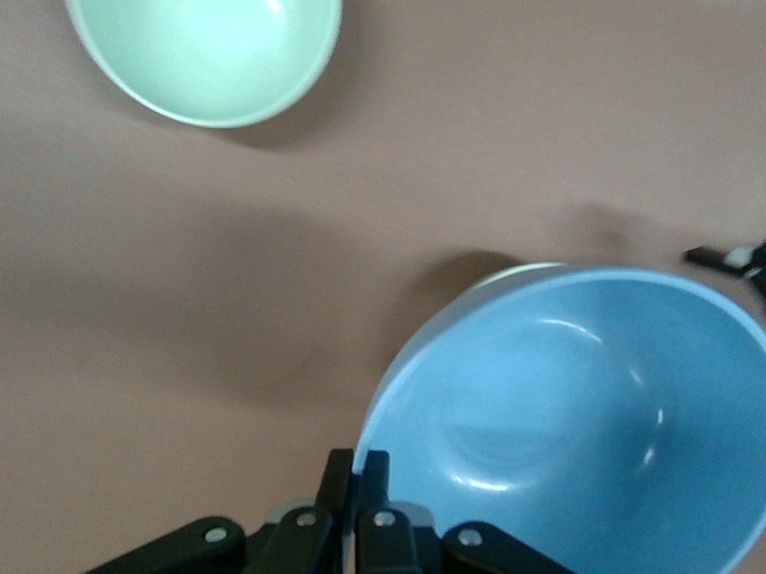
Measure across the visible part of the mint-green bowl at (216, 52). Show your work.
Physical span ≈ 12.3 cm
Edges: (91, 53), (331, 53)
Span in pixels = 331 - 91 = 240 px
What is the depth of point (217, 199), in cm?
33.8
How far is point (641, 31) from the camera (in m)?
0.350
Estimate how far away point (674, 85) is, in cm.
36.2
